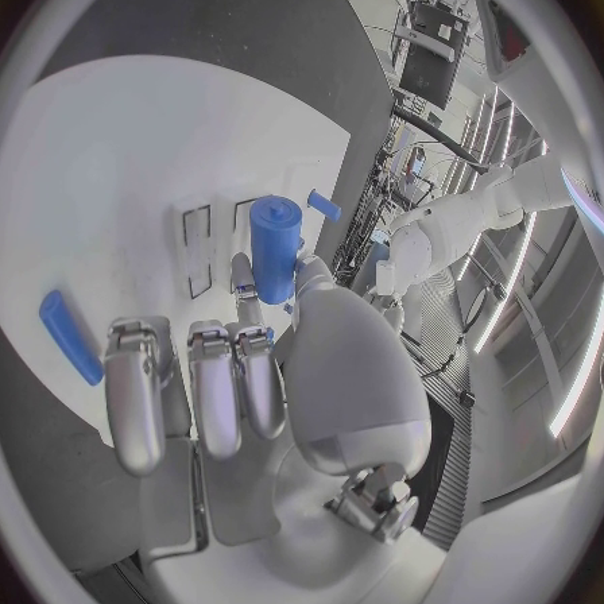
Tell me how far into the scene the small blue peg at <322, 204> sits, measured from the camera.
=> 20.9 cm
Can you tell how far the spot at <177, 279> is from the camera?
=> 11.3 cm
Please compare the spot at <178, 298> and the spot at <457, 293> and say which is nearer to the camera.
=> the spot at <178, 298>
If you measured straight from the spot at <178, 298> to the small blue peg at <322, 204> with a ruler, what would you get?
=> 17.6 cm
